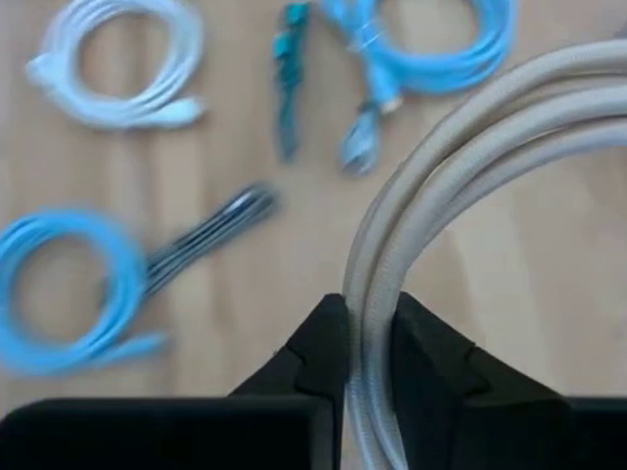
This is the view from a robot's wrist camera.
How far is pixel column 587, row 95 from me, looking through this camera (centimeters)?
I'd say 8.8 centimeters.

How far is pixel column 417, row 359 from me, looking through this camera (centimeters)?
I'd say 7.3 centimeters.

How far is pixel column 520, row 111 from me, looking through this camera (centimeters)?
I'd say 9.0 centimeters.

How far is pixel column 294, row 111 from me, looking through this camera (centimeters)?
I'd say 37.1 centimeters.

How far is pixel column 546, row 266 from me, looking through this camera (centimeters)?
I'd say 32.1 centimeters.

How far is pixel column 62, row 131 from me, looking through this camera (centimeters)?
I'd say 39.0 centimeters.

